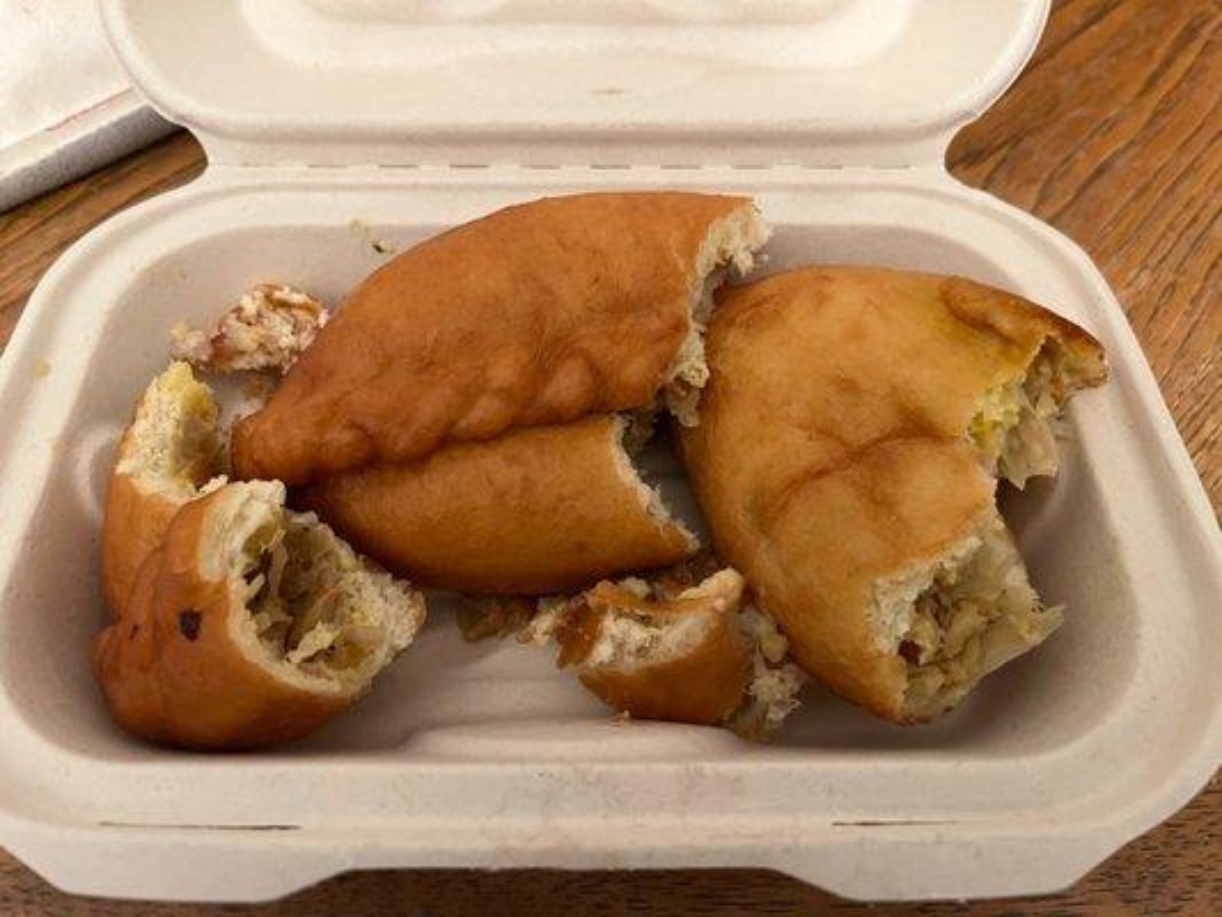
What is the length of the pastry crumb seen at [253, 333] at its widest or tallest, whichever is longer (mm)? Answer in JSON.
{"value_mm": 30}
How wide is the pastry crumb seen at [253, 333] where the fingers would close on it (mm)? Answer in JSON.
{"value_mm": 15}
How long is the torn pastry half seen at [510, 331] (mm)? Answer in JSON.
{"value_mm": 99}
Compute the norm of the vector from the pastry crumb seen at [253, 333] to the torn pastry half seen at [510, 331]. Measure in mm. Answer in JSON.
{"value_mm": 59}
